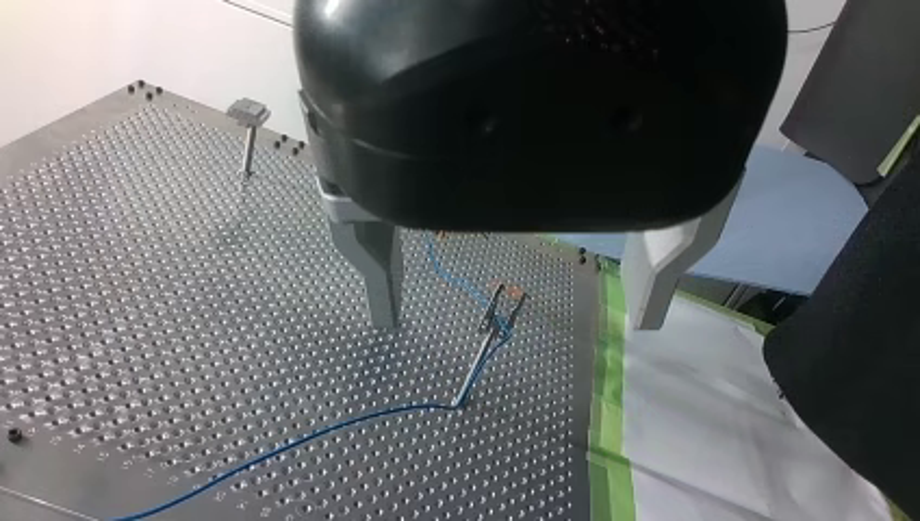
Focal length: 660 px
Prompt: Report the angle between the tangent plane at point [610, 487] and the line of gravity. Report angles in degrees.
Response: 89

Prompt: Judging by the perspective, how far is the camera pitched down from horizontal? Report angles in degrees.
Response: 31

